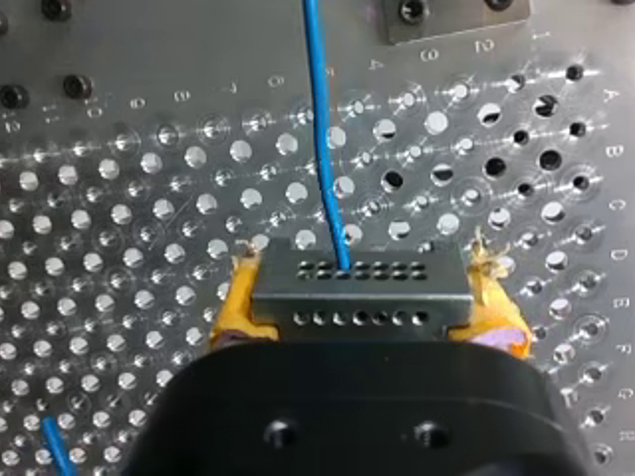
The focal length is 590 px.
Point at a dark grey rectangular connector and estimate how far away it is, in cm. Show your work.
Position in the image: (399, 298)
Opposite edges: (254, 290), (469, 290)
Apparent size = 469 - 254 = 215 px
Actual size ≈ 4.3 cm
Depth = focal length * actual size / apparent size = 590 * 4.3 / 215 = 11.8 cm
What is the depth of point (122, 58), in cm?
24.2
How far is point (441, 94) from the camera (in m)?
0.225
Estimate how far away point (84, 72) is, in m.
0.247
